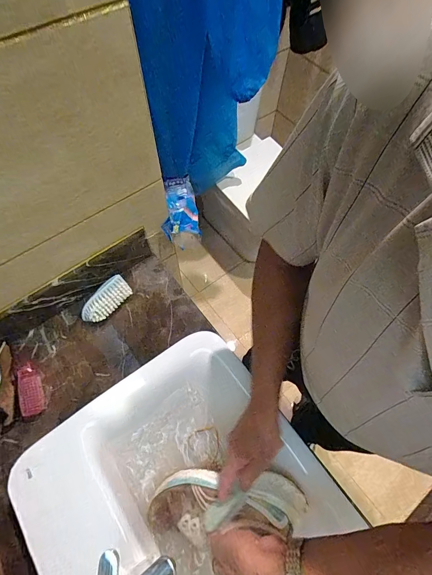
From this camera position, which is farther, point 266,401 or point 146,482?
point 146,482

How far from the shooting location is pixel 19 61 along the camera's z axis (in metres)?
0.386

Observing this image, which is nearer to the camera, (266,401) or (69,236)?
(266,401)

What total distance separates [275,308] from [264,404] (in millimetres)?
145

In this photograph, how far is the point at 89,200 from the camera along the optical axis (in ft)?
1.942

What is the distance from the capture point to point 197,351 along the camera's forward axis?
0.641 meters

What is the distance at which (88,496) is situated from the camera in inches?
22.10

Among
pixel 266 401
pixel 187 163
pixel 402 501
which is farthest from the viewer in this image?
pixel 402 501

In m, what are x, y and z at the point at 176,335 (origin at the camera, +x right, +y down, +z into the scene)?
(-0.094, 0.116, 0.741)

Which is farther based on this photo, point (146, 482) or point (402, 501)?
point (402, 501)

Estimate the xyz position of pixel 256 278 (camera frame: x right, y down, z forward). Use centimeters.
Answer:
(6.2, -1.4, 48.0)

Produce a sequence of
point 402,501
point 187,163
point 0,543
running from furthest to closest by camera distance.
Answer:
point 402,501 > point 187,163 > point 0,543

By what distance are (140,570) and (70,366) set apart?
409mm

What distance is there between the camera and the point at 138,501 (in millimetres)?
581

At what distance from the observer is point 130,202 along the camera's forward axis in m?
0.667

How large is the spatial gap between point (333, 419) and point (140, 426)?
38.4 centimetres

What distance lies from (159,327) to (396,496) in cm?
121.3

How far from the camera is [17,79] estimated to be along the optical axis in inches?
15.62

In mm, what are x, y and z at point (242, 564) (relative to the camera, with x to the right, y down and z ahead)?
(34, 347, 389)

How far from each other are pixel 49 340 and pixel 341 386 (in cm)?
66.2

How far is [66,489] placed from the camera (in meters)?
0.552

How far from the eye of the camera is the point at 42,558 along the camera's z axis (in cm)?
50.1

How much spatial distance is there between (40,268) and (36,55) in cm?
37.4
